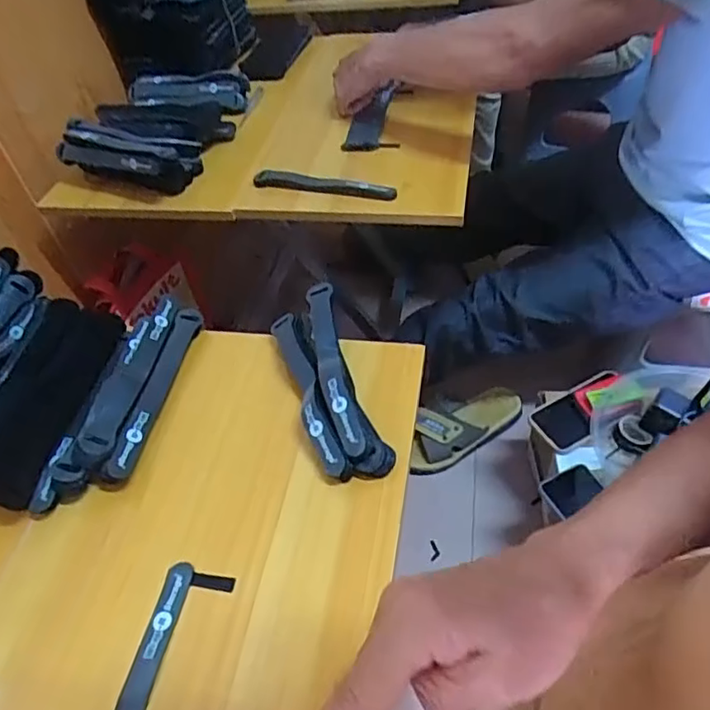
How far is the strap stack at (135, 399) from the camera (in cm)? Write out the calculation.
Opposite edges: (174, 299), (59, 498)
Actual span ≈ 21.3 cm
Span in the image = √((174 − 59)² + (498 − 299)²) = 230 px
Focal length ≈ 570 px
Depth = focal length × actual span ÷ span in the image = 570 × 21.3 ÷ 230 = 52.8 cm
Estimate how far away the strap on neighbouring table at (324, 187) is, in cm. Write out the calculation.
Opposite edges: (253, 177), (397, 192)
Actual span ≈ 18.8 cm
Span in the image = √((397 − 253)² + (192 − 177)²) = 145 px
Depth = focal length × actual span ÷ span in the image = 570 × 18.8 ÷ 145 = 73.9 cm
